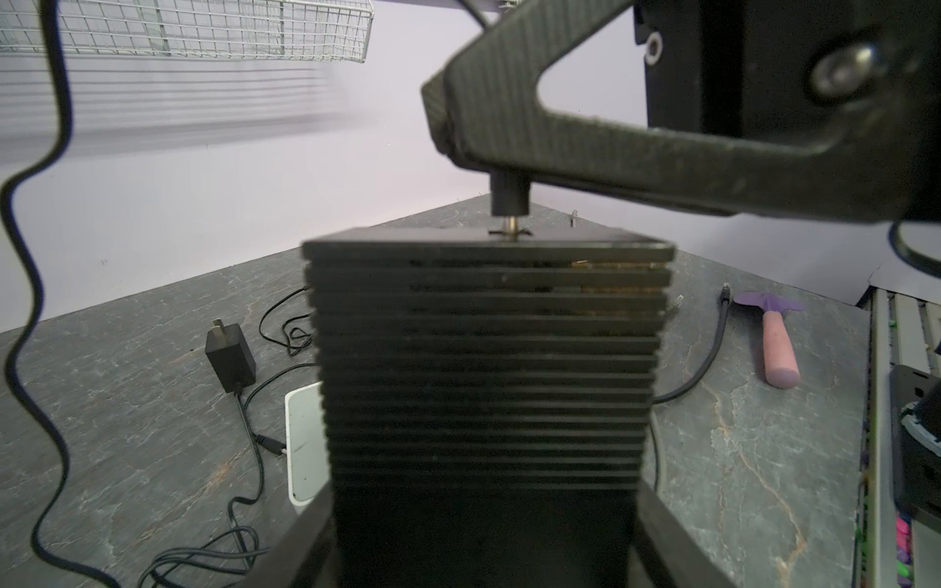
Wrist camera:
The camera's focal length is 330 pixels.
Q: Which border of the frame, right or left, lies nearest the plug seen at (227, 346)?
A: left
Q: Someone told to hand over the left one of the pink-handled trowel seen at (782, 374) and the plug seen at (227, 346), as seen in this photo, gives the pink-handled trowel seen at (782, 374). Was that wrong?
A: yes
